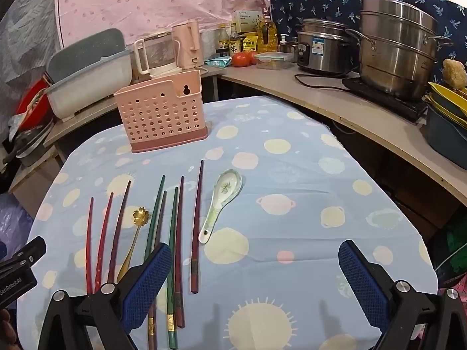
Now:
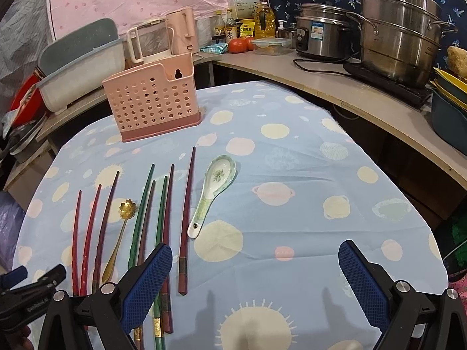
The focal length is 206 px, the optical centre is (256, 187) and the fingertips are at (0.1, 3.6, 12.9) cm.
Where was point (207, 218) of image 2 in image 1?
[216, 226]
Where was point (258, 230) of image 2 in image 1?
[262, 236]
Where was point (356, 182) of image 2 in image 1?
[351, 194]
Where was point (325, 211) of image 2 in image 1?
[322, 220]
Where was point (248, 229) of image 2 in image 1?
[253, 236]
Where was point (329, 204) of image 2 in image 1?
[326, 214]
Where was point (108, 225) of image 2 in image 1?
[122, 230]
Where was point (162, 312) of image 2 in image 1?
[175, 309]
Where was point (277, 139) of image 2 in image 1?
[279, 154]
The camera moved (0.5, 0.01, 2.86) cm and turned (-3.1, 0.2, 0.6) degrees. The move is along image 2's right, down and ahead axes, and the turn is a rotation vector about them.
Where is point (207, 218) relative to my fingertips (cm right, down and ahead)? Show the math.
Match in image 1: (216, 226)
Lens distortion: small
Without the rotation = (216, 226) rotated by (3.1, -0.2, -0.6) degrees = (216, 215)
Parallax in x = 216 - 207 = 9 px, too small to triangulate
Estimated depth ≈ 23.6 cm
Right of the camera ≈ -5.8 cm
Down from the camera ≈ 3.7 cm
Offset = (right, down, depth) - fingertips = (-5.8, 3.7, 23.6) - (0.1, 3.6, 12.9) = (-5.9, 0.1, 10.7) cm
Would the fingertips close on that exact spot? no
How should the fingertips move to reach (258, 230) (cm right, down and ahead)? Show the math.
Match in image 1: (262, 236)
Lens distortion: small
Without the rotation = (262, 236) rotated by (3.1, -0.2, -0.6) degrees = (262, 224)
Parallax in y = 224 - 230 = -6 px, too small to triangulate
Estimated depth ≈ 22.4 cm
Right of the camera = (x - centre x) · depth / focal length = (258 - 256) · 22.4 / 206 = 0.2 cm
Down from the camera = (y - centre y) · depth / focal length = (230 - 187) · 22.4 / 206 = 4.7 cm
Offset = (right, down, depth) - fingertips = (0.2, 4.7, 22.4) - (0.1, 3.6, 12.9) = (0.1, 1.1, 9.5) cm
Would the fingertips close on that exact spot? no
